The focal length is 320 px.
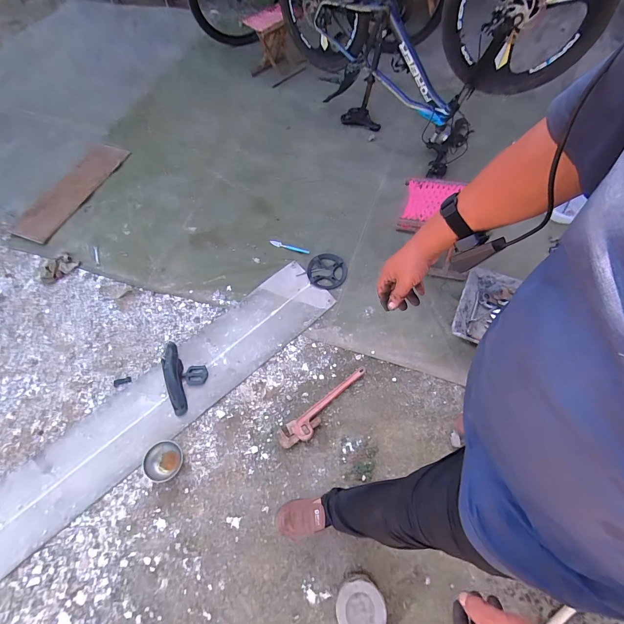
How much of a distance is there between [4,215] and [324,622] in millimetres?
2312

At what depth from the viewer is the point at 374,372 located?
1.201 metres

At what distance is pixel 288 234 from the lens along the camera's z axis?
1553 millimetres

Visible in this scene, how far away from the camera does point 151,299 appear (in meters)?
1.452

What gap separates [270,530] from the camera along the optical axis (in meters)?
1.014

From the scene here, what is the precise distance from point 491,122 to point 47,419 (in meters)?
2.472

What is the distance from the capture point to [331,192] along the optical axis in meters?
1.612

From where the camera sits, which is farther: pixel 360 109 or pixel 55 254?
pixel 360 109

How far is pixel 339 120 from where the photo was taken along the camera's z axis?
1.875 meters

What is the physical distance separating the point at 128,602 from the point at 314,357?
0.942 meters

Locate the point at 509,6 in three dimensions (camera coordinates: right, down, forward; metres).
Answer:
(0.647, -0.999, 1.032)

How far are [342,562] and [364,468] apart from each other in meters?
0.273

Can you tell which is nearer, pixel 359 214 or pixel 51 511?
pixel 51 511

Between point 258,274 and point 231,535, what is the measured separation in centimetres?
101.5

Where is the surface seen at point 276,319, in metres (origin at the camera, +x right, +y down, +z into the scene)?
(-0.151, 0.032, 1.327)

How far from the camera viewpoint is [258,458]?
1.116m

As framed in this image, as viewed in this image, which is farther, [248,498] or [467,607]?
[248,498]

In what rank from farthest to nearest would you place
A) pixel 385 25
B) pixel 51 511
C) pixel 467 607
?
pixel 385 25
pixel 51 511
pixel 467 607

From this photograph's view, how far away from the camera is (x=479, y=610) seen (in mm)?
355

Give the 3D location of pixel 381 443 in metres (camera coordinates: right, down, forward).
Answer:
(0.245, 0.465, 1.117)

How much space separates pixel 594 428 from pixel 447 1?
148.8cm

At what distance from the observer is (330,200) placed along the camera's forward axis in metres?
1.600

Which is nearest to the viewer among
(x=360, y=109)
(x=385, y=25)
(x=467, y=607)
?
(x=467, y=607)
